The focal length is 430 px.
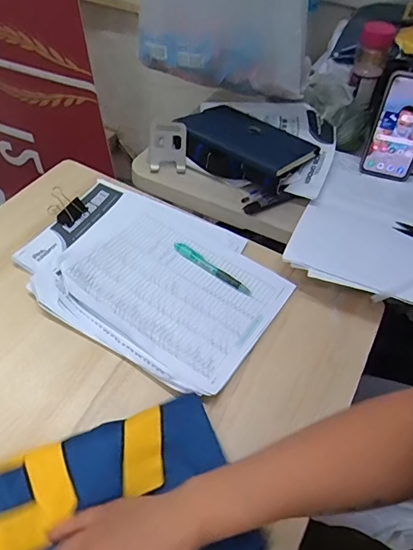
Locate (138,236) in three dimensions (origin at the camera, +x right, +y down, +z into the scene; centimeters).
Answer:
(-10.4, -5.9, 66.7)

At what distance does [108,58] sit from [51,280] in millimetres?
1046

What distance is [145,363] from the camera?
1.762 feet

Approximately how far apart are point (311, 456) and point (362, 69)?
27.99 inches

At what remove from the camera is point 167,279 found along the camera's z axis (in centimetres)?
62.6

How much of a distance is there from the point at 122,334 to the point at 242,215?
262 millimetres

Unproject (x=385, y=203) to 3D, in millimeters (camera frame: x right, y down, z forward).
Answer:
(286, -115, 695)

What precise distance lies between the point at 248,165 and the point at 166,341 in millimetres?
308

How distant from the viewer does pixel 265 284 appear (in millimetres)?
636

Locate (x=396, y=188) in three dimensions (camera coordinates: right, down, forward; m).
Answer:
(0.324, -0.147, 0.742)

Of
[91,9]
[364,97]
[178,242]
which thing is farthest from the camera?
[91,9]

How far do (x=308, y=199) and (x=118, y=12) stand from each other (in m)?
0.930

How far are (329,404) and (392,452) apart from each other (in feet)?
0.725

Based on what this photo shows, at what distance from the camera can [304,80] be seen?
0.844m

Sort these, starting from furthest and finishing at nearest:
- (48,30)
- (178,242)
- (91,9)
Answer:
(91,9) → (48,30) → (178,242)

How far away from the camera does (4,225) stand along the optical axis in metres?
0.677

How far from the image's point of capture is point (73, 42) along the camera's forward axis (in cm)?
106.9

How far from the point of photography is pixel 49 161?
147.0 cm

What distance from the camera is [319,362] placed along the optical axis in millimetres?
587

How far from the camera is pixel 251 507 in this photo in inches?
13.86

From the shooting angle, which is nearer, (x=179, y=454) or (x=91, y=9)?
(x=179, y=454)

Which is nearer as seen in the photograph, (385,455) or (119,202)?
(385,455)
